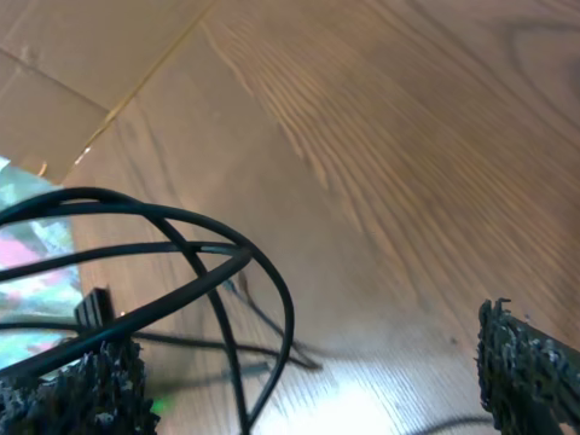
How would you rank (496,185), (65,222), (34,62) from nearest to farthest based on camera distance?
(496,185)
(34,62)
(65,222)

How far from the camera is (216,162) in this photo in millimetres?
591

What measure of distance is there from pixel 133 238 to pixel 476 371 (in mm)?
643

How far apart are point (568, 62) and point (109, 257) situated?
2.236 ft

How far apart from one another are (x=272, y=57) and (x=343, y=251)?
1.117 feet

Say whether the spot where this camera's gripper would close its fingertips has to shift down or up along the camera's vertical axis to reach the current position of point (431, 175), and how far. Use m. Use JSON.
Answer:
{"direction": "up", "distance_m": 0.077}

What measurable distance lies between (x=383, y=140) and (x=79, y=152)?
0.69 metres

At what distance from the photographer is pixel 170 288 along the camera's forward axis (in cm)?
56.1

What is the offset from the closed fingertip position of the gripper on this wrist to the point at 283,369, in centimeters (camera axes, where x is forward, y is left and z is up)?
(32.6, 0.8, -12.8)

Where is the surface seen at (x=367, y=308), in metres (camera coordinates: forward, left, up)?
(0.389, -0.078, -0.091)

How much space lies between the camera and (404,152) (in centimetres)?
42.2

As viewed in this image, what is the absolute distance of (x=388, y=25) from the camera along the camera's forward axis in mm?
488

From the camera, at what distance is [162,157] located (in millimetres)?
677

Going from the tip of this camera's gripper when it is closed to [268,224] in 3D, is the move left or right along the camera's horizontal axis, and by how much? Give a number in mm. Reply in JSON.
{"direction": "left", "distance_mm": 27}

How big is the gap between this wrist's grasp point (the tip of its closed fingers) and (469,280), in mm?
298

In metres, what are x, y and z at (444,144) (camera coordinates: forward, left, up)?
(0.399, -0.158, 0.075)

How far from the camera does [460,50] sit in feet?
1.38

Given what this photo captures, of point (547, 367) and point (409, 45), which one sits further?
point (409, 45)

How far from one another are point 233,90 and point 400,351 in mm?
461

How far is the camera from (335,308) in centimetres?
40.9

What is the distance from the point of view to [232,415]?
0.44 m

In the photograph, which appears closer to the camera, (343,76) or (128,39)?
(343,76)

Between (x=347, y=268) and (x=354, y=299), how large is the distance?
1.30 inches

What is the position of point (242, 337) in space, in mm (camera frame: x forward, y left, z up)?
(464, 56, -142)

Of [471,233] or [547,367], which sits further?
[471,233]

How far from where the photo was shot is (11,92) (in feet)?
2.34

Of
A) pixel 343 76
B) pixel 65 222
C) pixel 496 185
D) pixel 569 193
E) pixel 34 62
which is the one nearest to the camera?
pixel 569 193
